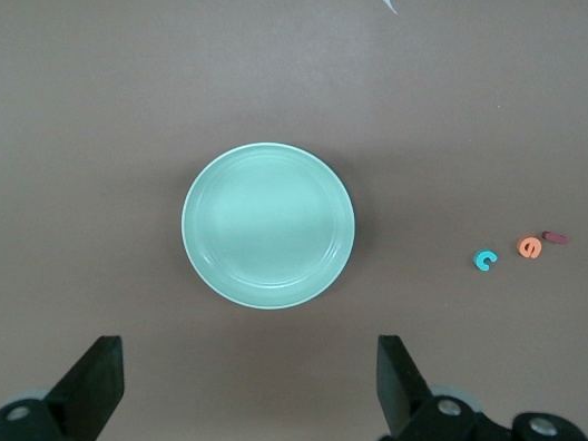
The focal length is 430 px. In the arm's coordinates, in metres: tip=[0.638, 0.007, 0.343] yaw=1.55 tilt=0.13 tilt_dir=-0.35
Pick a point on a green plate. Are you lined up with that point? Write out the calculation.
Green plate: at (268, 216)
Spot straight below the gripper: (281, 173)
Error right in the picture ≈ -0.017 m
Error up in the picture ≈ -0.050 m
Picture right, in the arm's axes = (cos(yaw), sin(yaw)) = (cos(1.55), sin(1.55)) = (0.021, 1.000)
Picture up, in the arm's axes = (-sin(yaw), cos(yaw)) = (-1.000, 0.021)
Move = error right × picture right + error up × picture up = -0.017 × (0.021, 1.000) + (-0.050) × (-1.000, 0.021) = (0.050, -0.018) m
New position = tip + move = (0.638, 0.007) + (0.050, -0.018) = (0.688, -0.011) m
Length of the move = √(0.050² + (-0.018)²) = 0.053 m
Lined up (within 0.02 m)? 0.053 ≥ 0.02, so no
